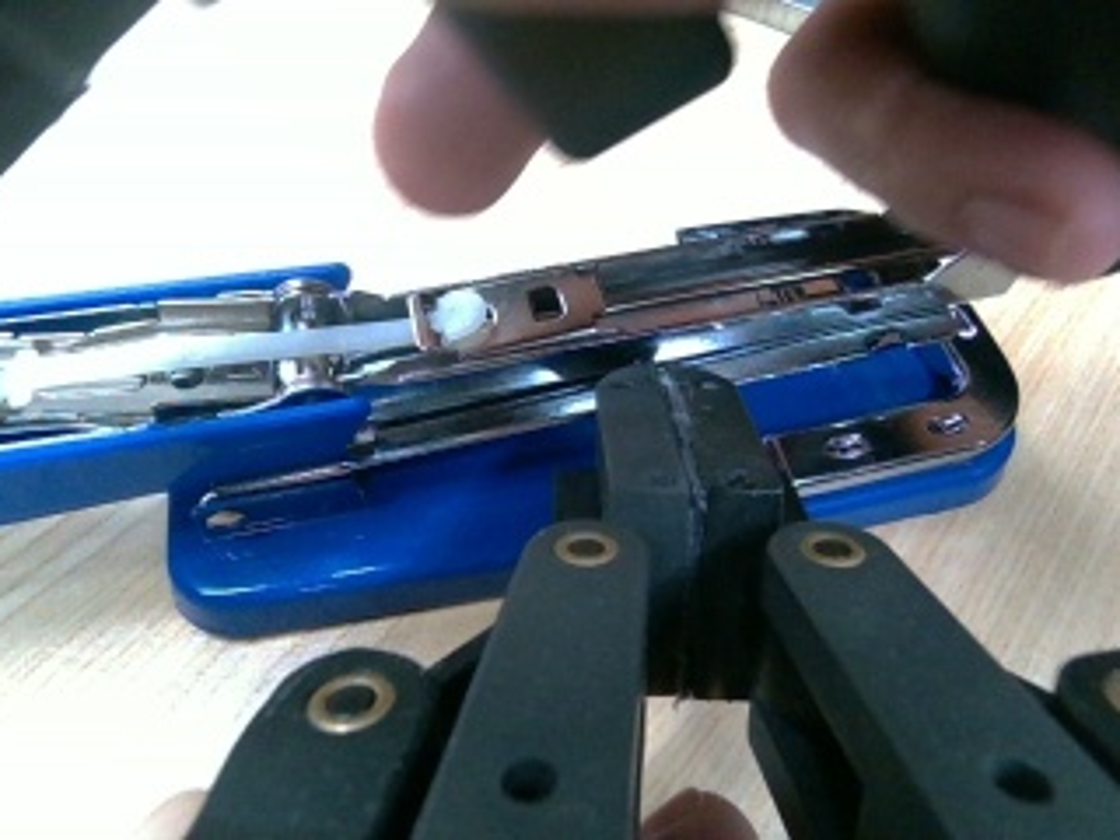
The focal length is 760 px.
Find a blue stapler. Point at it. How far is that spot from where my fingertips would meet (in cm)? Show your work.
Where the fingertips would meet: at (649, 471), depth ≈ 11.4 cm
Blue stapler: at (355, 428), depth ≈ 9.4 cm
Forward = object depth - fingertip depth = 9.4 - 11.4 = -2.0 cm
Right of the fingertips ≈ -3.8 cm
Down from the fingertips ≈ -0.6 cm
Straight-line distance = sqrt(forward^2 + right^2 + down^2) = sqrt((-2.0)^2 + (-3.8)^2 + (-0.6)^2) = 4.3 cm
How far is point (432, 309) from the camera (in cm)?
10.1
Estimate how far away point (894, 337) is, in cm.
11.9
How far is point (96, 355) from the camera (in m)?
0.092
